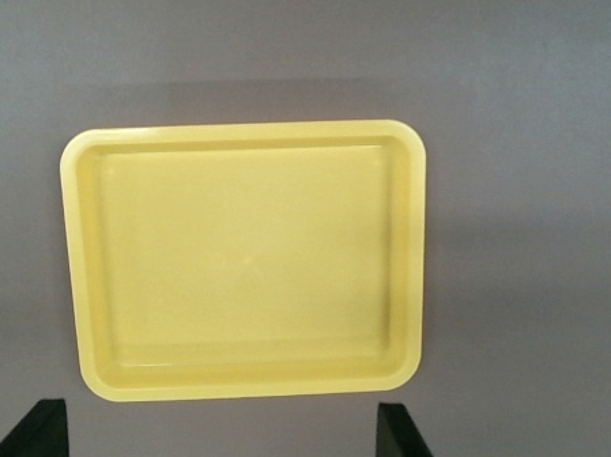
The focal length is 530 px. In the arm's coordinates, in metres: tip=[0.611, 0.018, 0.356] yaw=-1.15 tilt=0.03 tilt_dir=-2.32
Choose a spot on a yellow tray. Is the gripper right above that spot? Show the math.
Yellow tray: at (246, 256)
Where the gripper would land: (244, 232)
Gap right in the picture ~ 0.002 m
Gap up in the picture ~ -0.024 m
Picture right, in the arm's axes = (cos(yaw), sin(yaw)) = (cos(-1.15), sin(-1.15)) = (0.408, -0.913)
Picture up, in the arm's axes = (-sin(yaw), cos(yaw)) = (0.913, 0.408)
Move = gap right * picture right + gap up * picture up = 0.002 * (0.408, -0.913) + (-0.024) * (0.913, 0.408) = (-0.021, -0.012) m
Target = tip + move = (0.611, 0.018) + (-0.021, -0.012) = (0.590, 0.006) m
Length of the move = sqrt((-0.021)**2 + (-0.012)**2) = 0.024 m
Lined up (within 0.02 m)? 0.024 >= 0.02, so no
